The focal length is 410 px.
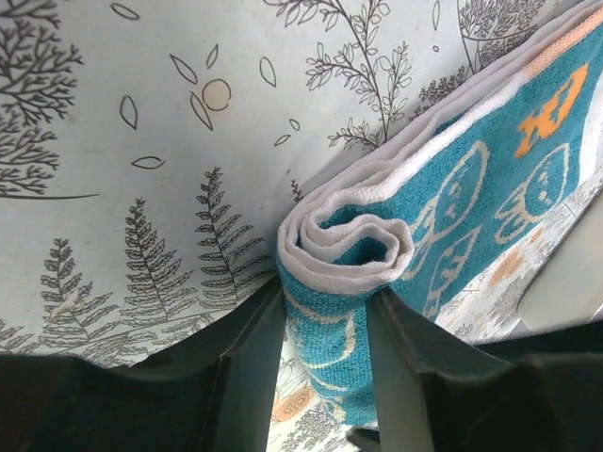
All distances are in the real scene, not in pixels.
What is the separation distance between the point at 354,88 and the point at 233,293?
2.98 inches

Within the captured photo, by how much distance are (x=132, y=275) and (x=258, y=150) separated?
4.6cm

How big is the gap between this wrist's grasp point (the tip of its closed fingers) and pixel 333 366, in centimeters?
3.8

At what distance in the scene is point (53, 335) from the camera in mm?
102

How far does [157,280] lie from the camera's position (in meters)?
0.113

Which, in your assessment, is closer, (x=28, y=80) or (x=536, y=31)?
(x=28, y=80)

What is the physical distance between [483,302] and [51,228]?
0.405 m

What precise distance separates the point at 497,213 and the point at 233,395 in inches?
7.27

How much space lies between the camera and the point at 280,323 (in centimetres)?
13.5

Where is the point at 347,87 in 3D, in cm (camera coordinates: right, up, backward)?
(1.3, 4.0, -11.7)

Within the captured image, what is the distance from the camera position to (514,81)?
14.9 cm

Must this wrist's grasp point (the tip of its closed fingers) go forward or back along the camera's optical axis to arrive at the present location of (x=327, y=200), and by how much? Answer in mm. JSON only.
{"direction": "back", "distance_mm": 19}

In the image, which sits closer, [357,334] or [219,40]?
[219,40]

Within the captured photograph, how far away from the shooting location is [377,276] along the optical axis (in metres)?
0.126

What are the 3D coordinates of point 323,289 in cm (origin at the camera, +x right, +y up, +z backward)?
(0.7, -1.9, -12.3)

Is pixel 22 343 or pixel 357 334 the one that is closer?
pixel 22 343

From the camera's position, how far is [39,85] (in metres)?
0.072

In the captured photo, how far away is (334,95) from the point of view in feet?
0.378

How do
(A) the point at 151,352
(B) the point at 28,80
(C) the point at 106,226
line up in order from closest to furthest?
(B) the point at 28,80
(C) the point at 106,226
(A) the point at 151,352

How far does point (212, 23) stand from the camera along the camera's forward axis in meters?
0.083

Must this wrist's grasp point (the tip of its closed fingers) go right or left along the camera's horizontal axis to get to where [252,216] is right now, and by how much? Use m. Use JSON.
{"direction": "left", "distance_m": 0.023}

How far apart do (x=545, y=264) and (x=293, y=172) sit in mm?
529

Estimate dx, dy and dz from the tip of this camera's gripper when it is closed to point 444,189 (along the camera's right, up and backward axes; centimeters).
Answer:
(4.7, 3.5, -0.6)

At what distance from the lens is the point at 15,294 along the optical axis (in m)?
0.090

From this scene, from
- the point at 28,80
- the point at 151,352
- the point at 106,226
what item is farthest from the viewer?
the point at 151,352

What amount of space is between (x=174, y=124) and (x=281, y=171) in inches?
1.43

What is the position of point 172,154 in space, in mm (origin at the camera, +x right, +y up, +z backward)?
(-29, 16, -95)
